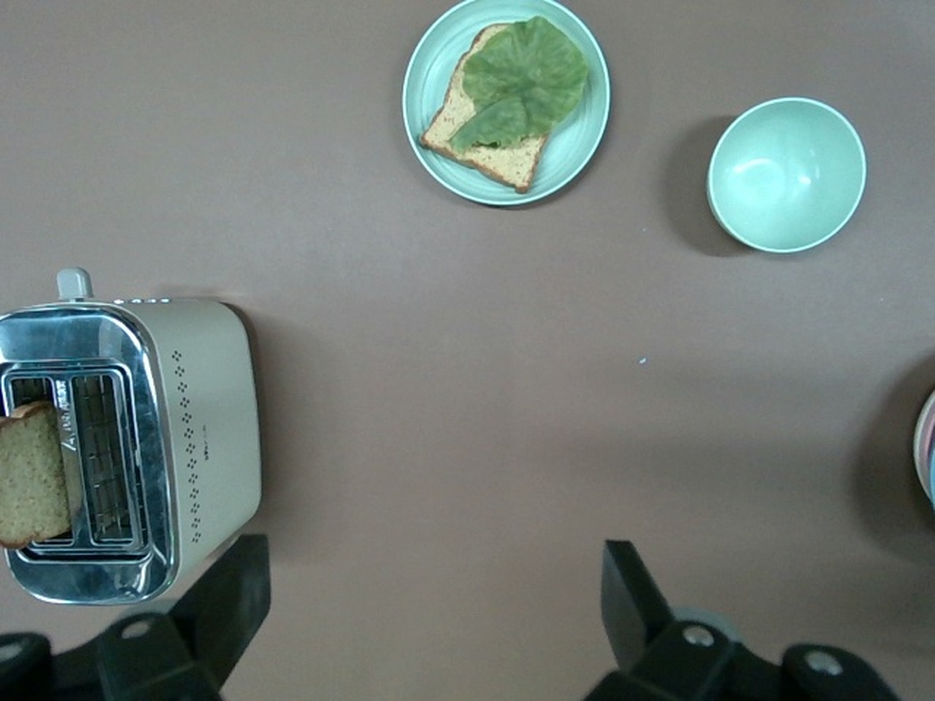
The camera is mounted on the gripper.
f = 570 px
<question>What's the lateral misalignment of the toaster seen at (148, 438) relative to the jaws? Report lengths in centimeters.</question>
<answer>Left 25.0 centimeters</answer>
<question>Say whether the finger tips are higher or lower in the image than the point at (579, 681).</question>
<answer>Higher</answer>
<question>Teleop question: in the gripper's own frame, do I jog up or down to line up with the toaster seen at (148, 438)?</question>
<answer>Down</answer>
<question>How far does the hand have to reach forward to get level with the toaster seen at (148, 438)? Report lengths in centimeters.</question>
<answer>28.5 centimeters</answer>
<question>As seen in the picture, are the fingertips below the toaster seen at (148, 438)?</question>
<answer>Yes</answer>
